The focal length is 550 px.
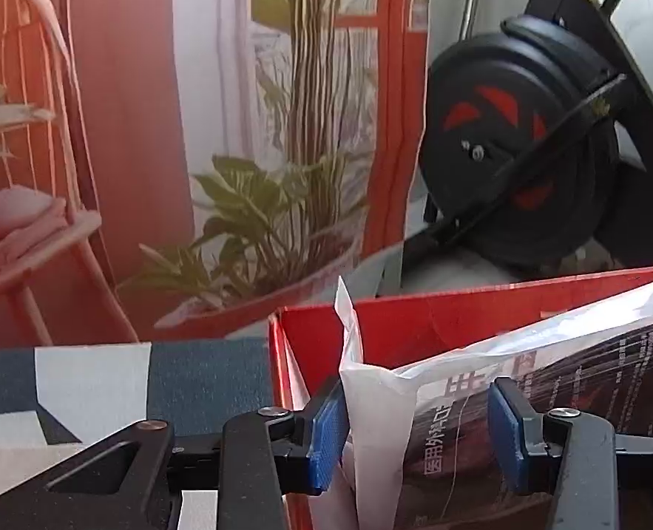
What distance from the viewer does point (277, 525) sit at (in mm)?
67

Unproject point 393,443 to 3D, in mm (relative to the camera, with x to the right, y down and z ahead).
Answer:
(18, 52, 154)

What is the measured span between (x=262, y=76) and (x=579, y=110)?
1.759 feet

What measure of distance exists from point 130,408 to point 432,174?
3.205ft

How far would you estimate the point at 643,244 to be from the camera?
2.908 feet

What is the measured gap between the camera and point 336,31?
2.128 feet

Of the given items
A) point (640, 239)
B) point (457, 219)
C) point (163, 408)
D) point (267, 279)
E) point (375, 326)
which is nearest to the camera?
point (375, 326)

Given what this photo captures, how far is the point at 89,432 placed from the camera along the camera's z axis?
1.039ft

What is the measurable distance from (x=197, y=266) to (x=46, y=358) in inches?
13.41

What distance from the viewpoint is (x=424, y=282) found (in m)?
1.205

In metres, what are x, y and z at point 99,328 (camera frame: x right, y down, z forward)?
(-0.287, 0.079, 0.652)

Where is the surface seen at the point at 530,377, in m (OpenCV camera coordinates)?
(0.063, 0.036, 0.162)

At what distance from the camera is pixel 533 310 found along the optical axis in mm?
227

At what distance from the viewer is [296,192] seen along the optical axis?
0.745 metres

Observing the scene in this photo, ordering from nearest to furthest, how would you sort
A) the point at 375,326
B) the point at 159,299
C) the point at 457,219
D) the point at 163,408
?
1. the point at 375,326
2. the point at 163,408
3. the point at 159,299
4. the point at 457,219

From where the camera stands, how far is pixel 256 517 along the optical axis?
6.9cm

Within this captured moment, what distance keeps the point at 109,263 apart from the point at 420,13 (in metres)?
0.533

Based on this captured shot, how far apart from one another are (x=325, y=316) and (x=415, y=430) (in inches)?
2.73

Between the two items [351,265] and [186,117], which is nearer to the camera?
[186,117]

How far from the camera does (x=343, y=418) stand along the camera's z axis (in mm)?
136

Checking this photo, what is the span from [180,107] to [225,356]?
1.068 ft

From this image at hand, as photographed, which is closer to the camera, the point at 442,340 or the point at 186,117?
the point at 442,340

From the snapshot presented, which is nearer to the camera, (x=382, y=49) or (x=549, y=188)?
(x=382, y=49)
